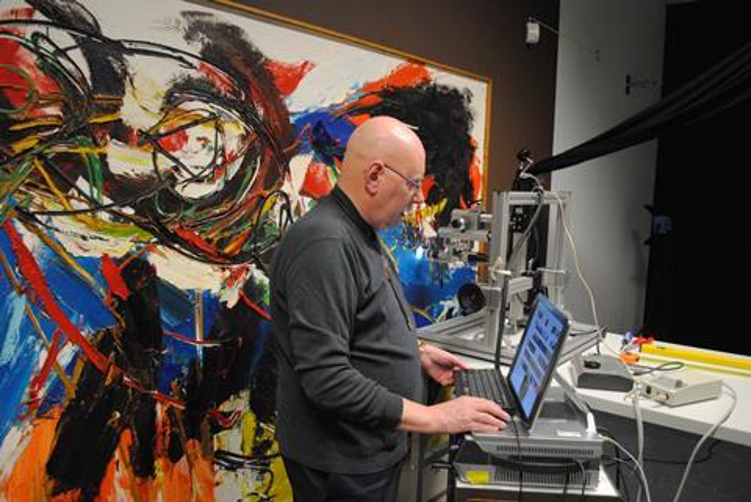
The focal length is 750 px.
Would the control box at (x=681, y=387) be farther from the viewpoint than the gray zip-up sweater? (Y/N) Y
Depth estimate for the laptop, please. (Unit: metres) About 1.65 m
The spot at (x=432, y=86) vs the spot at (x=119, y=322): is the first one nearer the camera? (Y/N) N
Find the distance between the laptop keyboard and the camera. (Unit: metres) About 1.71 m
From this vantage point, how far off is the spot at (x=72, y=280) in metres? About 1.58 m
